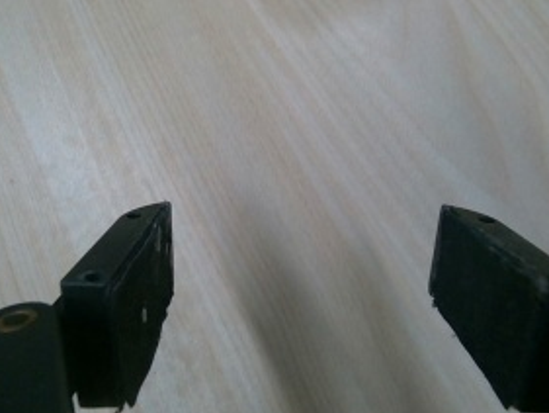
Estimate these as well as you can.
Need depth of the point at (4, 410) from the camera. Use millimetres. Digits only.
47
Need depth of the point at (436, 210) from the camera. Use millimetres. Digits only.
136
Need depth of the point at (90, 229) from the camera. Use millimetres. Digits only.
142
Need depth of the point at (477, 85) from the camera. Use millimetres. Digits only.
142
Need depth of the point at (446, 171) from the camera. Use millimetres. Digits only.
138
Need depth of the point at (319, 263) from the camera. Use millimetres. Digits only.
136
